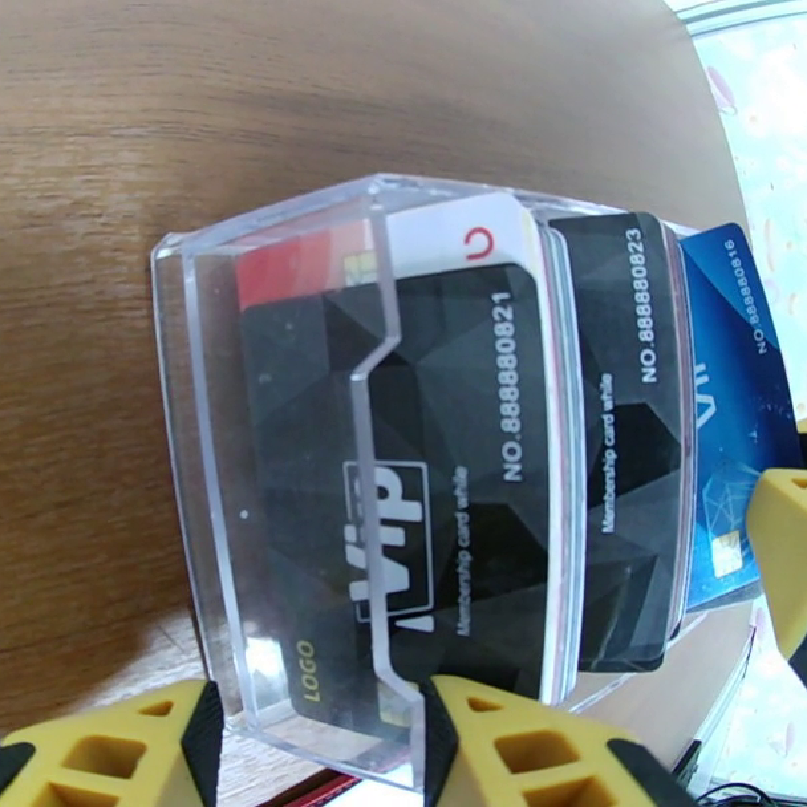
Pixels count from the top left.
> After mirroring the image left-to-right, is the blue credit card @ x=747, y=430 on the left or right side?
Left.
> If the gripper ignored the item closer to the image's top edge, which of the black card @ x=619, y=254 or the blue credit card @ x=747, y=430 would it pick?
The blue credit card.
